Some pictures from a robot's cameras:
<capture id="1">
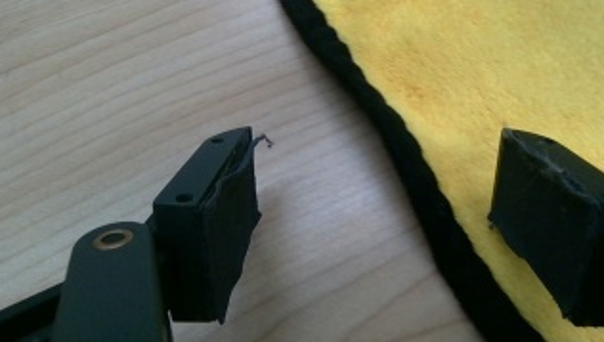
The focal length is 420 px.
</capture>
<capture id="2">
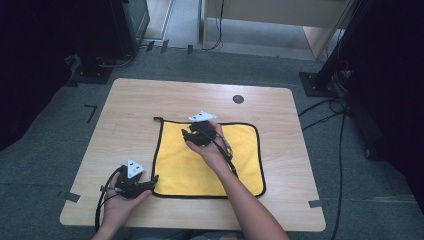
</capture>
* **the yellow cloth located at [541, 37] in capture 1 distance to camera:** 5.2 inches
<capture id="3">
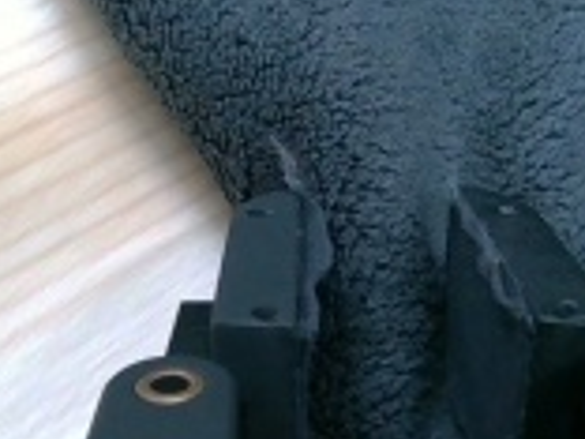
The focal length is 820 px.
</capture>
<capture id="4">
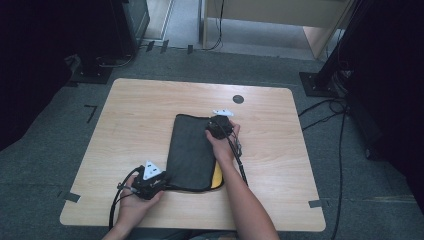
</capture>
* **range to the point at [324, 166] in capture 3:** 4.1 inches
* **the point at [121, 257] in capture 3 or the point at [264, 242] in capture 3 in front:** the point at [264, 242] in capture 3
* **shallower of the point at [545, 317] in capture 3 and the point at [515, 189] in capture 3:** the point at [545, 317] in capture 3
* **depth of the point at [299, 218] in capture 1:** 4.5 inches
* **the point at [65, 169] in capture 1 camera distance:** 4.9 inches
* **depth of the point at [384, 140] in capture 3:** 4.2 inches
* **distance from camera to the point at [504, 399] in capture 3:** 3.1 inches
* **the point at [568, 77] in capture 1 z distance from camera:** 4.9 inches
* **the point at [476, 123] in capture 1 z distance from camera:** 4.7 inches
